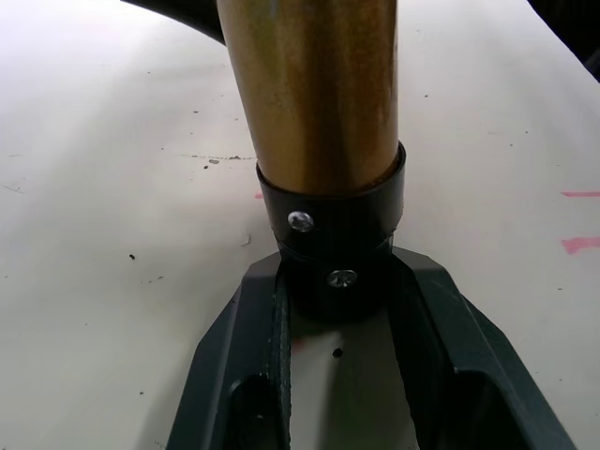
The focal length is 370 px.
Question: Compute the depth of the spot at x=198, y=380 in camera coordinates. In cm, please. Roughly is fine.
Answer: Approx. 6 cm.

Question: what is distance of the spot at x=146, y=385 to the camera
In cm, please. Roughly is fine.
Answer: Approx. 9 cm.

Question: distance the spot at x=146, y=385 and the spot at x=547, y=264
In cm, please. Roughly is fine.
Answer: Approx. 11 cm.

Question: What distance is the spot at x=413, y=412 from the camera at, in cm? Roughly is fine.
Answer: Approx. 7 cm.

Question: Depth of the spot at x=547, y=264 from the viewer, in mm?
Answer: Approx. 103 mm.

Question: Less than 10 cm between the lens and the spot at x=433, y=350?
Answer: Yes.

